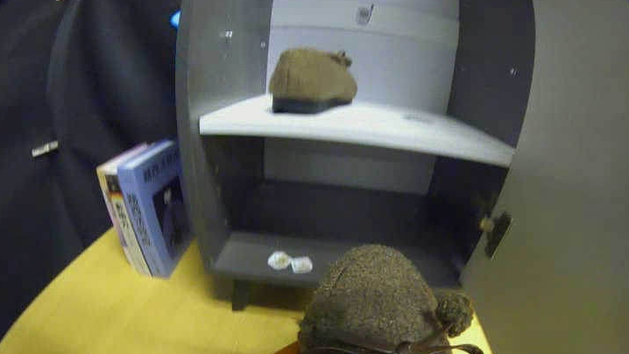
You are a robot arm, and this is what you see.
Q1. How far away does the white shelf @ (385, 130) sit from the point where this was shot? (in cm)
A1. Looks like 27.3 cm.

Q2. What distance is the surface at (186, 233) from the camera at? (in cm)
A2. That's 54.0 cm.

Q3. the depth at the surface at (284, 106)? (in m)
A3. About 0.296 m from the camera.

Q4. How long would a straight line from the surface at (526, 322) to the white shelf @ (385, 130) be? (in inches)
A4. That's roughly 10.1 in.

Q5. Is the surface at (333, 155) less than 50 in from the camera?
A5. yes

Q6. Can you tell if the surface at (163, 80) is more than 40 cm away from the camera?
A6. yes

